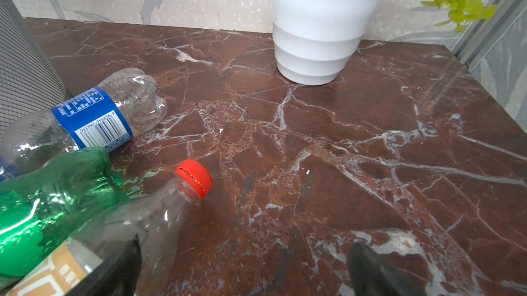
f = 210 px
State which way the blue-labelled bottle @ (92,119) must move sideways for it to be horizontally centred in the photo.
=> Right
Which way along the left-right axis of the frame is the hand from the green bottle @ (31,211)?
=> Right
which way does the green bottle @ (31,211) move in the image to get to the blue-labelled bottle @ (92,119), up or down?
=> Up
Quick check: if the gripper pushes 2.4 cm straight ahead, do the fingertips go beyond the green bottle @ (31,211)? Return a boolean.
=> False
